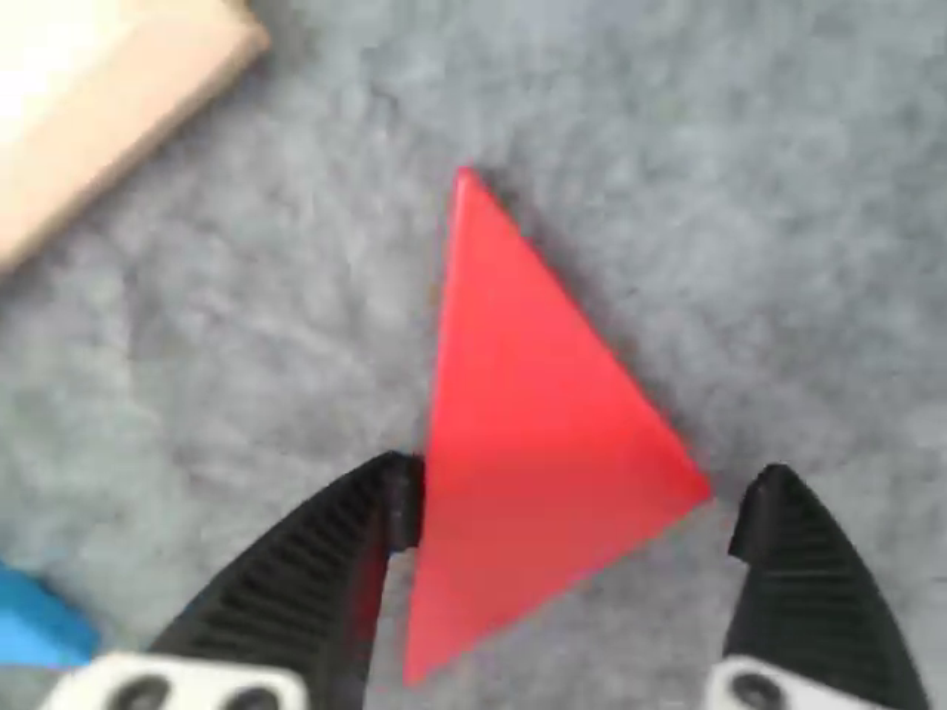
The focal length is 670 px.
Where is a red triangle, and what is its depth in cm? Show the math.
Position in the image: (557, 469)
Endpoints: (432, 425), (684, 451)
Size in the image = √((684 - 432)² + (451 - 425)²) = 253 px
True size ≈ 4.2 cm
Depth = focal length · true size / size in the image = 670 · 4.2 / 253 = 11.1 cm
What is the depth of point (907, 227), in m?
0.097
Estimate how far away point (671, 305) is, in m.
0.101
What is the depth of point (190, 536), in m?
0.114
